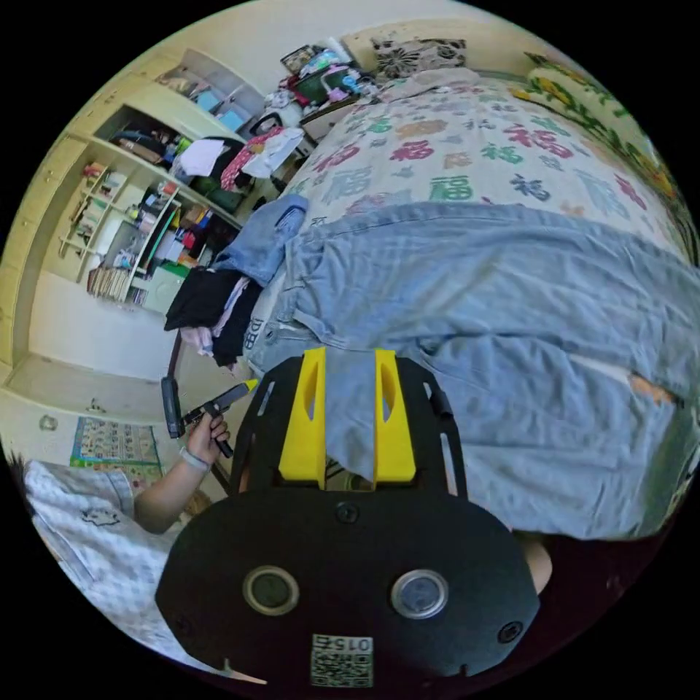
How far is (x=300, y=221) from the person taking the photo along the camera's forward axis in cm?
49.3

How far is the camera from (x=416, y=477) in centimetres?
6.0

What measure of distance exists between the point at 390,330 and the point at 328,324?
0.12 meters

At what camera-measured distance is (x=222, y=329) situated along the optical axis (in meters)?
0.49

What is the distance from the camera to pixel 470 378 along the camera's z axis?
24.0 centimetres

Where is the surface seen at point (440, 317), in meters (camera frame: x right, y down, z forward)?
(0.115, -0.051, 0.259)

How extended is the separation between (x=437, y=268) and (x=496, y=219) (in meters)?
0.14

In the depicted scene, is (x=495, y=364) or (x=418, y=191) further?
(x=418, y=191)

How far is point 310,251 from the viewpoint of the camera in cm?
43.2

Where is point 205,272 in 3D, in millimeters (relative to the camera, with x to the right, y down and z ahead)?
(-432, -242, 484)

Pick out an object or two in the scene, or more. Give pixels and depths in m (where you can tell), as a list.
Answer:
- pale denim (504, 342): 0.222 m
- bed (467, 145)

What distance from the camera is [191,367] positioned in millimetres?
1858

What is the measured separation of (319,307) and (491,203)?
391 mm

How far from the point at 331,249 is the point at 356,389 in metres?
0.29

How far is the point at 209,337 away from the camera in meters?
0.46

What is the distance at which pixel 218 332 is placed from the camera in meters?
0.49

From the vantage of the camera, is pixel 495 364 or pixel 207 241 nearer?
pixel 495 364
